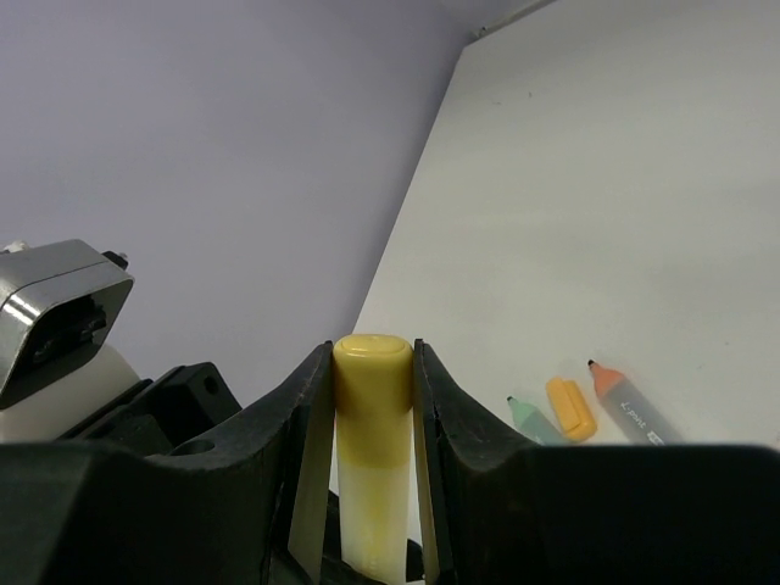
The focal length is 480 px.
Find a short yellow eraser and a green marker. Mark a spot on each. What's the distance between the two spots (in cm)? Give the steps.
Short yellow eraser: pixel (575, 417), depth ≈ 33.0 cm
Green marker: pixel (531, 423), depth ≈ 36.5 cm
Difference in the image plane ≈ 2.4 cm
Depth difference = 36.5 − 33.0 = 3.5 cm
Total distance = √(difference in the image plane² + depth difference²) = √(2.4² + 3.5²) = 4.2 cm
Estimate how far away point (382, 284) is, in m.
0.632
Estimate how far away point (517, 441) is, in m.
0.079
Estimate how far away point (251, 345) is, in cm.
60.8
